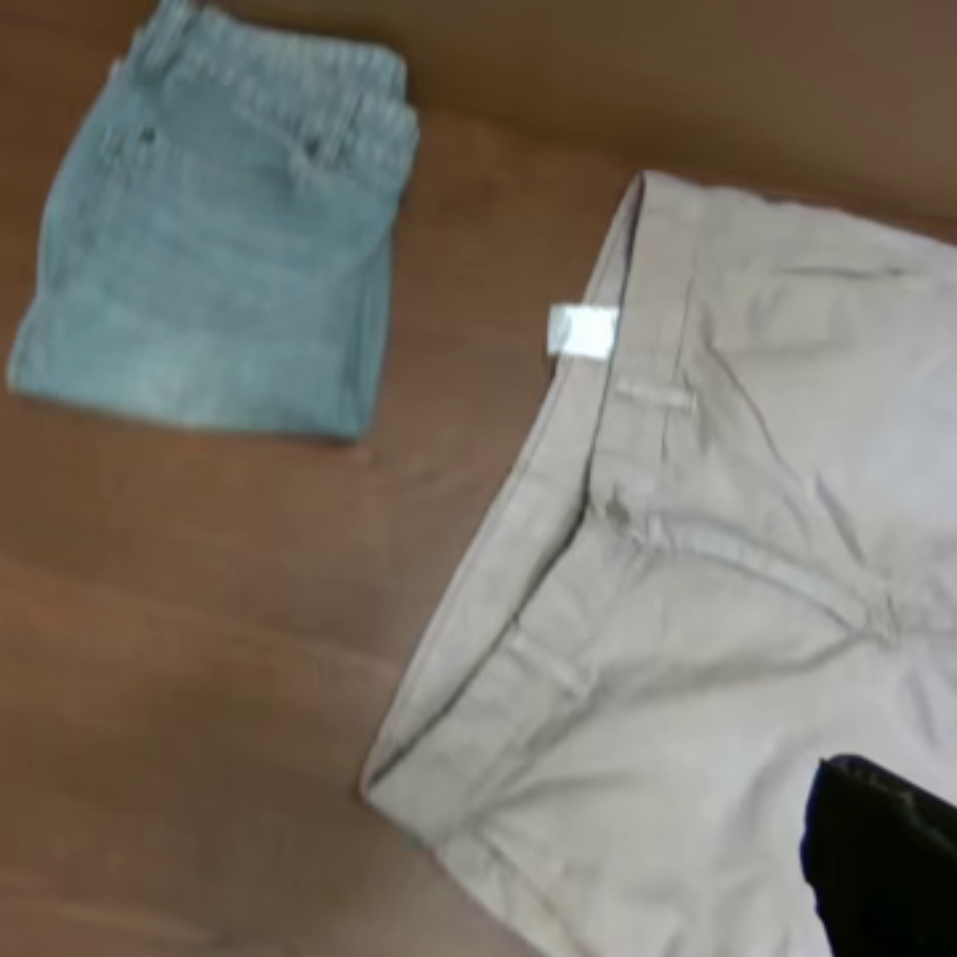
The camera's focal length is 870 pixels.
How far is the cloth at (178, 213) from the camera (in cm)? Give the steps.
Actual span ≈ 21.8 cm
Opposite edges: (53, 185), (390, 263)
Apparent span = √((390 − 53)² + (263 − 185)²) = 346 px
Distance = focal length × actual span / apparent span = 870 × 21.8 / 346 = 54.8 cm
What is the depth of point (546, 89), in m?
0.553
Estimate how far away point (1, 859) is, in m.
0.474
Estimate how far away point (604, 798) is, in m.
0.484
